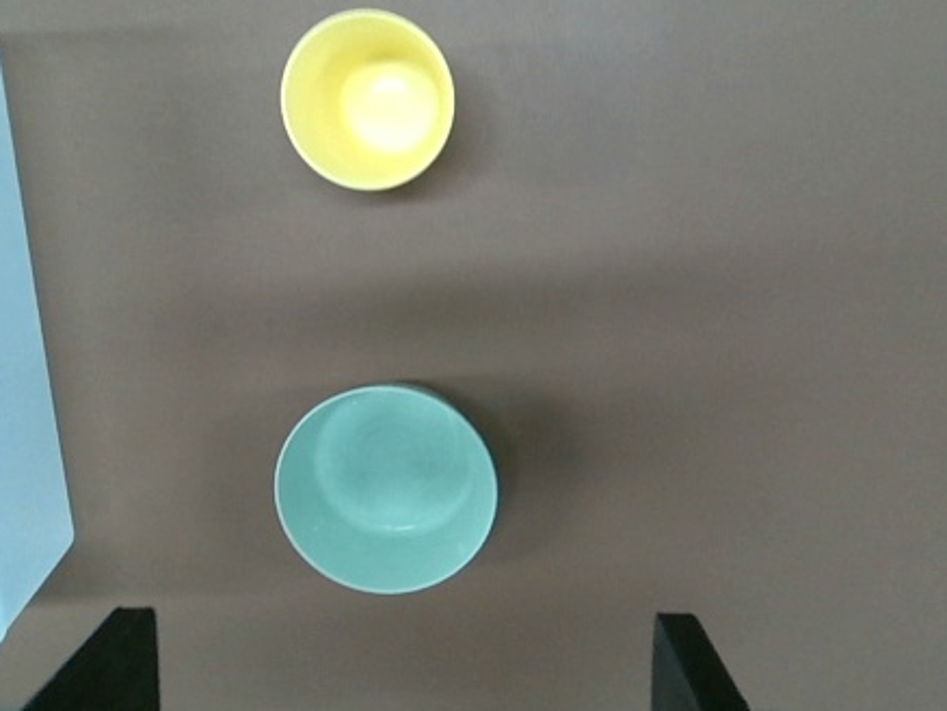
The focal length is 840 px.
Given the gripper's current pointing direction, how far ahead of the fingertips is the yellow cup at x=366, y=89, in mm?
291

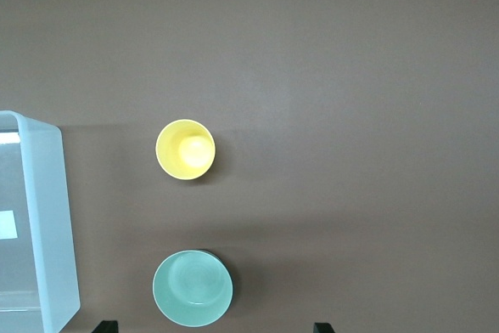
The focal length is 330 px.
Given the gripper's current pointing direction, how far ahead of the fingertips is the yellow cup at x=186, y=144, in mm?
344

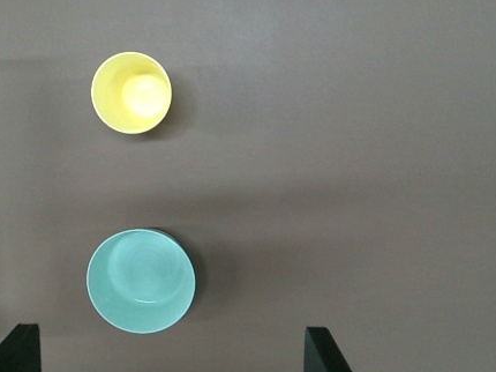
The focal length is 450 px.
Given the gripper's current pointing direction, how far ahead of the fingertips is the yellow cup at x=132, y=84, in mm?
345

